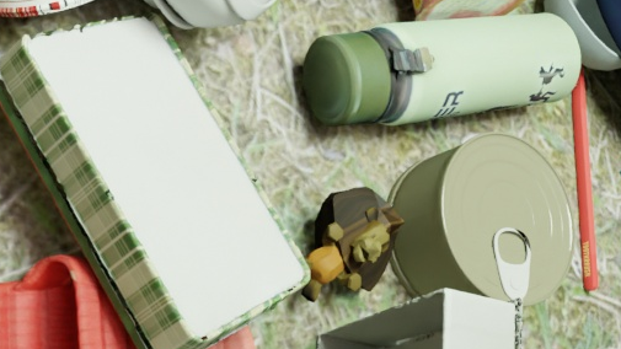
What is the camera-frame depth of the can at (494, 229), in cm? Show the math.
Opposite edges: (390, 202), (570, 203)
Real span across the view: about 13.4 cm
Apparent span = sqrt((570 - 390)^2 + (203 - 202)^2) = 180 px
Focal length: about 1130 px
Depth = focal length * real span / apparent span = 1130 * 13.4 / 180 = 84.1 cm
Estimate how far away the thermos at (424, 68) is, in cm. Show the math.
Opposite edges: (300, 85), (580, 50)
Real span across the view: about 21.5 cm
Apparent span = sqrt((580 - 300)^2 + (85 - 50)^2) = 282 px
Depth = focal length * real span / apparent span = 1130 * 21.5 / 282 = 86.2 cm
